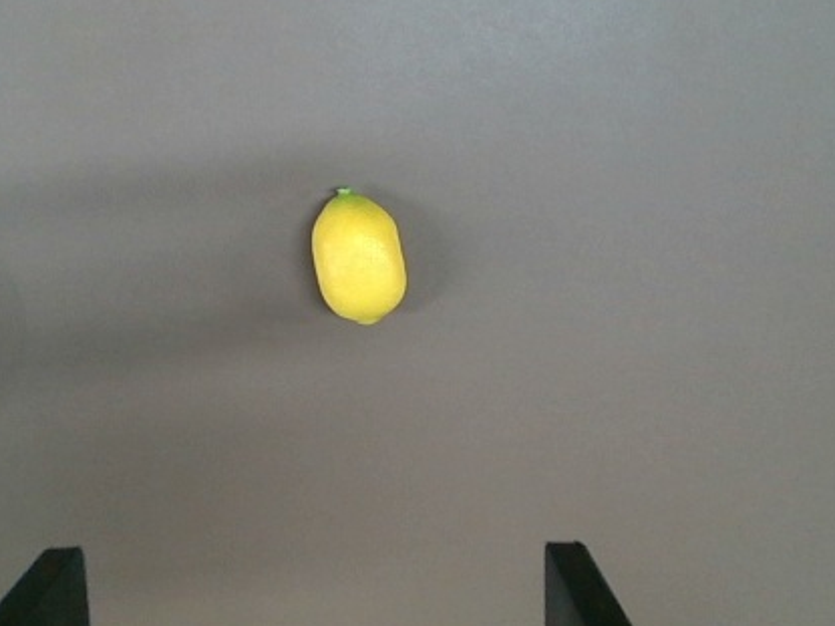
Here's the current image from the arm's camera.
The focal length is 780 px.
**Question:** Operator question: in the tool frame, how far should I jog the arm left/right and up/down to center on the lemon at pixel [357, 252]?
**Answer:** 6 mm right and 32 mm up

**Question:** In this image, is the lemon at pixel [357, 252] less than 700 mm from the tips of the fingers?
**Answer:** Yep

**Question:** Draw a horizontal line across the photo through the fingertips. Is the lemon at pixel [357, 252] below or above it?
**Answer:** Above

